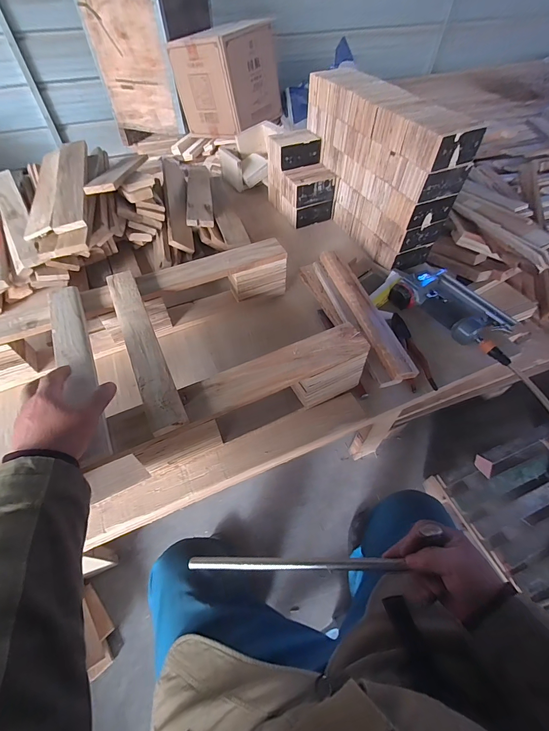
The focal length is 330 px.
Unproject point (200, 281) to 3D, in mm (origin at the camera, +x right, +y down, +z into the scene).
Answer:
(-150, -170, 657)

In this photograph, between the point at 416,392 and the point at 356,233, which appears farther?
the point at 356,233

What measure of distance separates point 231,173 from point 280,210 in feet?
0.752

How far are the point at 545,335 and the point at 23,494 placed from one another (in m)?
1.549

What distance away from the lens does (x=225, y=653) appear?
44.3 cm

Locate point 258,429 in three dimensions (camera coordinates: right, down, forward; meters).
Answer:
(-0.027, 0.110, 0.560)

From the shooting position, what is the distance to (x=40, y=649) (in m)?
0.252

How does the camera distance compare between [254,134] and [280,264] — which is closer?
[280,264]

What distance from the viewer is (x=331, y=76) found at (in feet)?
2.647

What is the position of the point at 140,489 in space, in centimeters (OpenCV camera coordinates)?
(-20.9, 19.3, 50.7)

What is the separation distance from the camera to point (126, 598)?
95.0cm

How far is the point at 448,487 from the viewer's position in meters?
1.024

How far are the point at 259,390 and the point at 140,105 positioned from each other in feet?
6.280

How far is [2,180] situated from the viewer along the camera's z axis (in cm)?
78.2

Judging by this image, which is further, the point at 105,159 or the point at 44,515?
the point at 105,159

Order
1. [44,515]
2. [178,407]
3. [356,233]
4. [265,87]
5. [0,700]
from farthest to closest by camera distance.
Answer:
1. [265,87]
2. [356,233]
3. [178,407]
4. [44,515]
5. [0,700]

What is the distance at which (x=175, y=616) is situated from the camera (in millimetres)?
500

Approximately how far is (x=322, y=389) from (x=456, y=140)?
53.0 centimetres

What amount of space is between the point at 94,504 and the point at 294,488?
72.6 centimetres

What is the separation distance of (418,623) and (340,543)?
2.022 feet

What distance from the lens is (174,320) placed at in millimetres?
712

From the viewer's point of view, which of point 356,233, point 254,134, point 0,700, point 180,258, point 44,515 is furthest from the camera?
point 254,134

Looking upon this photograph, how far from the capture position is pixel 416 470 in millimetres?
1174
